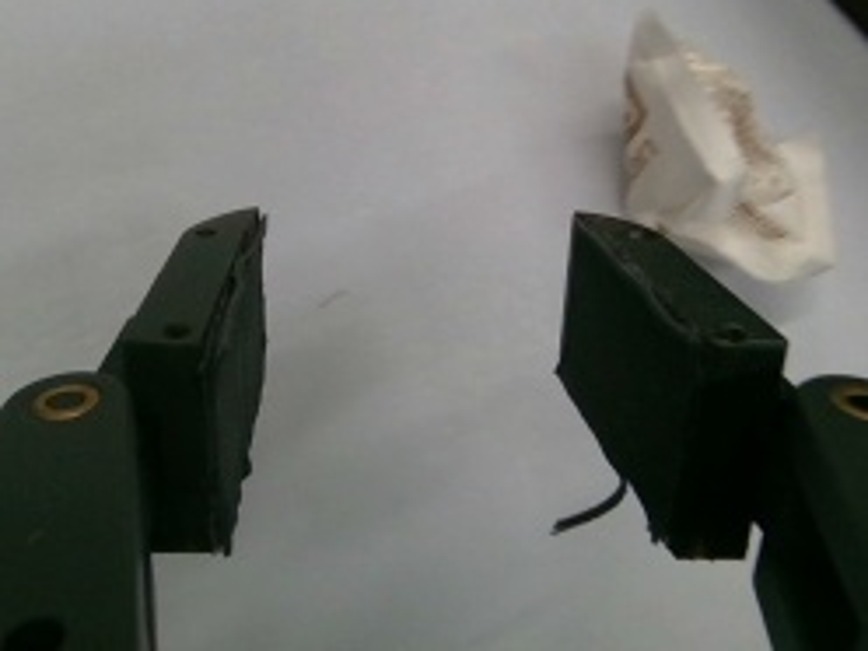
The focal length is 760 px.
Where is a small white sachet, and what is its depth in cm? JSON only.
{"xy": [729, 187], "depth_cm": 13.1}
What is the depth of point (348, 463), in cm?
12.5
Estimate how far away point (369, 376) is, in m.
0.131
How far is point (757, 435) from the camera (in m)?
0.069
